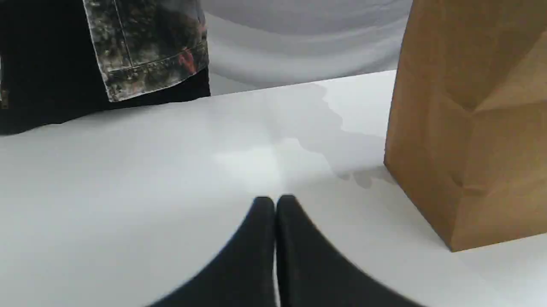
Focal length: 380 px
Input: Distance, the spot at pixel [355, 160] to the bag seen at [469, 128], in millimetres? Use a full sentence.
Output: The vector from the spot at pixel [355, 160] to the bag seen at [469, 128] has a length of 209 millimetres.
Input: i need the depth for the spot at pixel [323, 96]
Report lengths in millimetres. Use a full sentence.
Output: From the viewpoint of this photo, the spot at pixel [323, 96] is 651 millimetres away.
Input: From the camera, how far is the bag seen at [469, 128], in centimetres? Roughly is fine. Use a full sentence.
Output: The bag seen at [469, 128] is at a depth of 28 centimetres.
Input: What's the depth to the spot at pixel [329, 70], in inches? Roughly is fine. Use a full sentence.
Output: Seen from the camera, the spot at pixel [329, 70] lies at a depth of 55 inches.
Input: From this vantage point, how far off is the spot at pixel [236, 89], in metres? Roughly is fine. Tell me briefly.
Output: The depth of the spot at pixel [236, 89] is 1.40 metres.
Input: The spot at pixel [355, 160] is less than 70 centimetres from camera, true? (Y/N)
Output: Y
